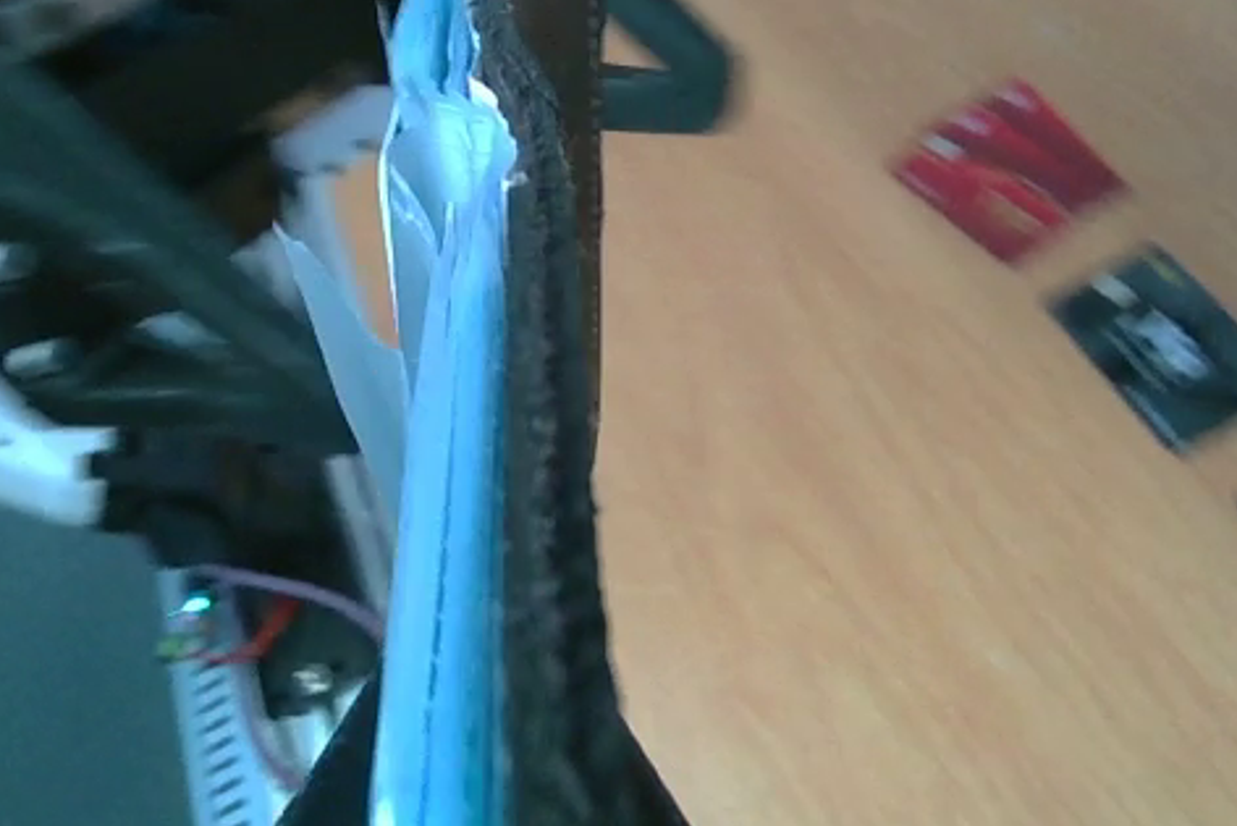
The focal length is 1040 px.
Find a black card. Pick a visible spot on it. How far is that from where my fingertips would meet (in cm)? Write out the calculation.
Where the fingertips would meet: pixel (481, 706), depth ≈ 9.5 cm
Black card: pixel (1172, 350), depth ≈ 42.0 cm
Ahead = object depth - fingertip depth = 42.0 - 9.5 = 32.5 cm
Right of the fingertips ≈ 28.6 cm
Down from the fingertips ≈ -3.0 cm
Total distance = sqrt(ahead^2 + right^2 + down^2) = sqrt(32.5^2 + 28.6^2 + (-3.0)^2) = 43.4 cm
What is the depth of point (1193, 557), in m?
0.383
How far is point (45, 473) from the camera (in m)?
0.436
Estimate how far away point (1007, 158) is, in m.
0.491
